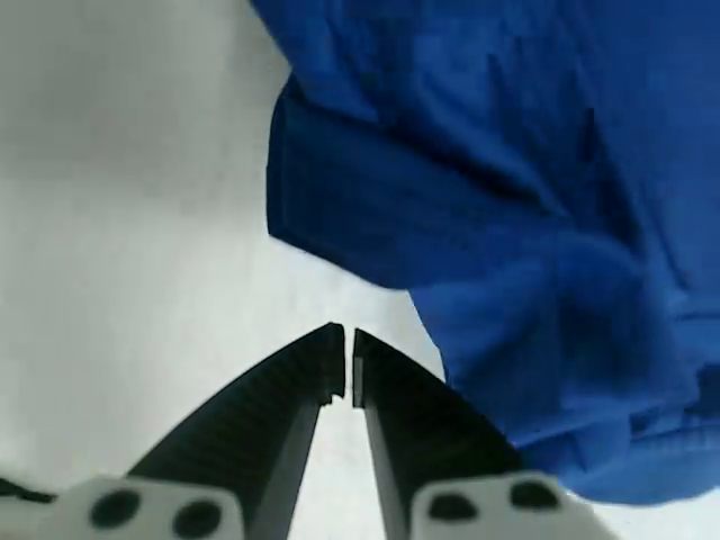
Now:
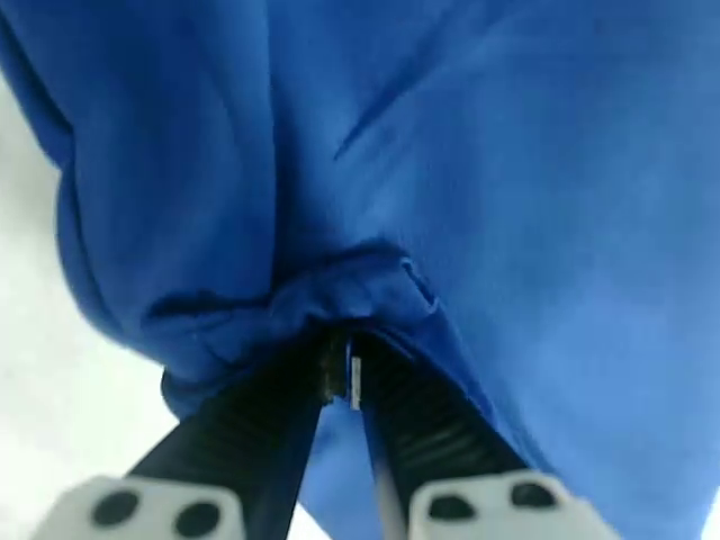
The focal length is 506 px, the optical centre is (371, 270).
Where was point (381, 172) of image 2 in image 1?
out of view
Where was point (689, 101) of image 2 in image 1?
out of view
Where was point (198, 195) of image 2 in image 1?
out of view
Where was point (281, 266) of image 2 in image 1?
out of view
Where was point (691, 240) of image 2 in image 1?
out of view
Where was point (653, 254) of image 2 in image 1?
out of view
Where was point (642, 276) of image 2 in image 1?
out of view
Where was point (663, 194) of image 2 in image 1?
out of view
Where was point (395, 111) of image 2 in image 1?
out of view
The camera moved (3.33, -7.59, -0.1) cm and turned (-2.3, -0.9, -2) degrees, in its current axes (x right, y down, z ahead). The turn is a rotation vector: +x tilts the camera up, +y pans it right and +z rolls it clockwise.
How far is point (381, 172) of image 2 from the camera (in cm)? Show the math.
Match in image 1: out of view, so can't triangulate
Estimated depth ≈ 10.8 cm
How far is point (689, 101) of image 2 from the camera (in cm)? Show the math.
Match in image 1: out of view, so can't triangulate
Estimated depth ≈ 9.7 cm
